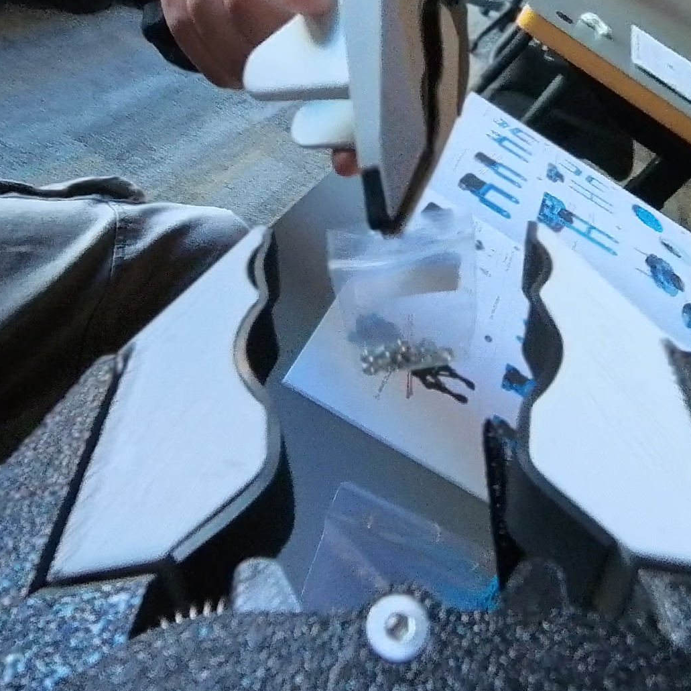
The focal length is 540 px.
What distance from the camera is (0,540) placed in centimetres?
7.1

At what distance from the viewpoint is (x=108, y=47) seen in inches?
60.84

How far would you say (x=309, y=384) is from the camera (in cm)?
27.4

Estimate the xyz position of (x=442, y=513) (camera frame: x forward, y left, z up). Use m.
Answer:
(0.261, -0.048, -0.077)

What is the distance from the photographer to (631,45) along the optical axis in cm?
86.5

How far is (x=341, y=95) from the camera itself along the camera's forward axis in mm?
148

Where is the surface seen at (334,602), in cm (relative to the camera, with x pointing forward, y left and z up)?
(22.5, 0.2, -9.8)

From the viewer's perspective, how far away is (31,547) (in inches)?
2.77

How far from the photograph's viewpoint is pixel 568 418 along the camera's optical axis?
77 mm

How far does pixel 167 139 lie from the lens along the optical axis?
1.428m

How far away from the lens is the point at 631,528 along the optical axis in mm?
63

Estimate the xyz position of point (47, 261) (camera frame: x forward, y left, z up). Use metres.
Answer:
(0.419, 0.213, 0.065)
